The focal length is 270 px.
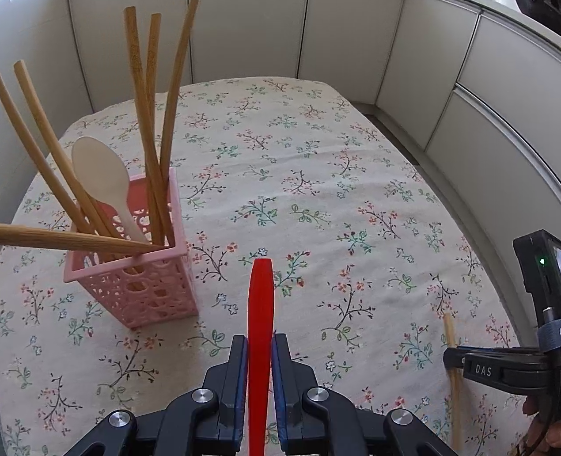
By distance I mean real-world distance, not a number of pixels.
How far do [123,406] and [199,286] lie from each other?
12.9 centimetres

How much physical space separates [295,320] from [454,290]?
0.200 meters

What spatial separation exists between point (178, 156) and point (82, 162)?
228mm

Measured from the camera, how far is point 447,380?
202mm

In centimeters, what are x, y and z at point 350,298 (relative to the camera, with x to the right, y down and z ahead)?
(6.8, 6.5, 24.9)

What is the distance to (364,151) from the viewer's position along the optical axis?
41.4cm

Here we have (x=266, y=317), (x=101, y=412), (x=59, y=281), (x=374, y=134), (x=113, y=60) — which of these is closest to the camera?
(x=266, y=317)

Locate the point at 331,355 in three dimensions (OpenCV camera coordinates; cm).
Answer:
(4.5, 10.6, 21.1)

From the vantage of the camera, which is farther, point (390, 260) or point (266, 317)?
point (390, 260)

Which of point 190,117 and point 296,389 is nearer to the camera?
point 296,389

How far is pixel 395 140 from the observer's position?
1.118 meters

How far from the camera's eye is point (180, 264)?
15.2cm

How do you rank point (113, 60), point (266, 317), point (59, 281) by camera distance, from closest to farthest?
1. point (266, 317)
2. point (59, 281)
3. point (113, 60)

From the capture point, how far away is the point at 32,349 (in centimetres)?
16.1

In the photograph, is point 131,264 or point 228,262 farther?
point 228,262

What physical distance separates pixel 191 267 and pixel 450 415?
11.75 inches

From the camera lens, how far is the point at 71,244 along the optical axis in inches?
3.11

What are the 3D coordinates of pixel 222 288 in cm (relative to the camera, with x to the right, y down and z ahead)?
(-5.2, 5.4, 23.8)

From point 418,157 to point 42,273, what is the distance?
1.212 meters

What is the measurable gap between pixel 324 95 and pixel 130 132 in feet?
1.290

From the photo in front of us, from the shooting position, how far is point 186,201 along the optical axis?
0.306m

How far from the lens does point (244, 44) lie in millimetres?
828

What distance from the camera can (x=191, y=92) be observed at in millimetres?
483
